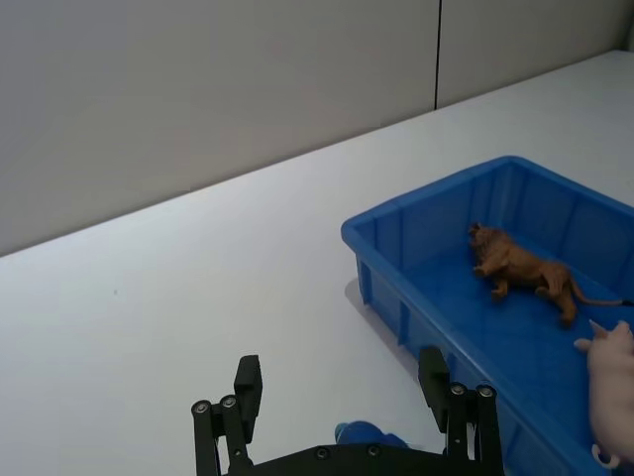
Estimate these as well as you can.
Estimate the camera's range to the blue doll @ 371,434. Answer in centimeters. Leave out the unit.
Answer:
19.0
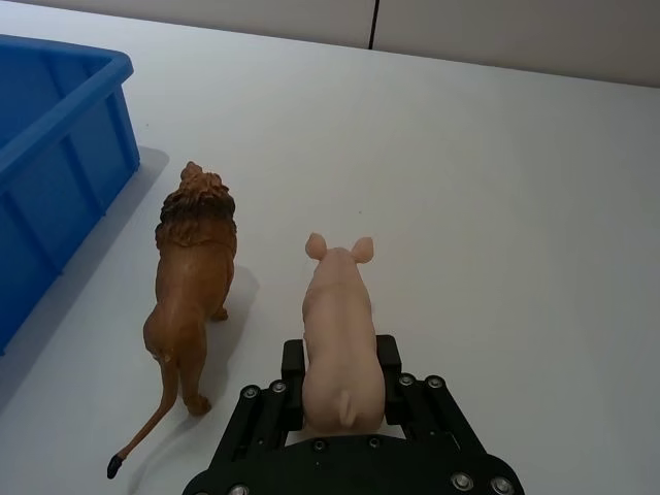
Estimate the camera's range to the brown lion @ 190,278. Answer in centimeters. Leave out the unit.
Answer:
15.6
